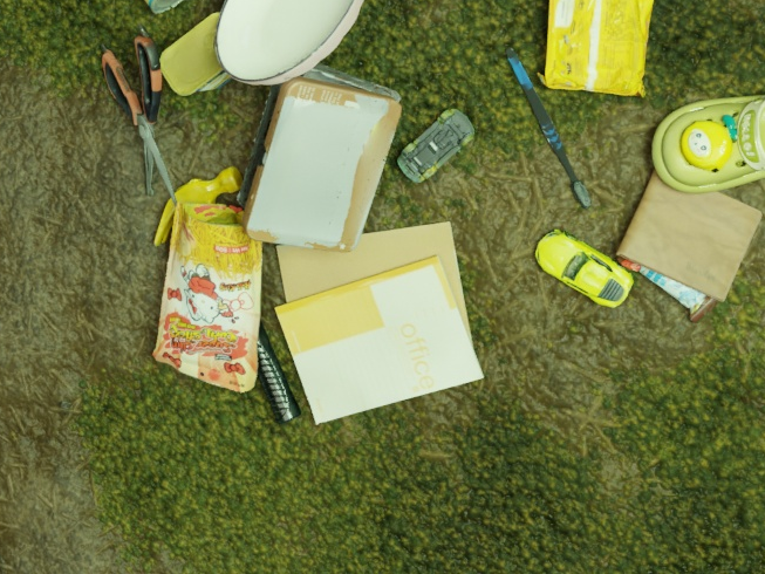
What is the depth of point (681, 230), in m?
1.07
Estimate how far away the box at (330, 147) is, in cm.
113.6
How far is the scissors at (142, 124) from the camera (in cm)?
123.3
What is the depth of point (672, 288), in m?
1.09
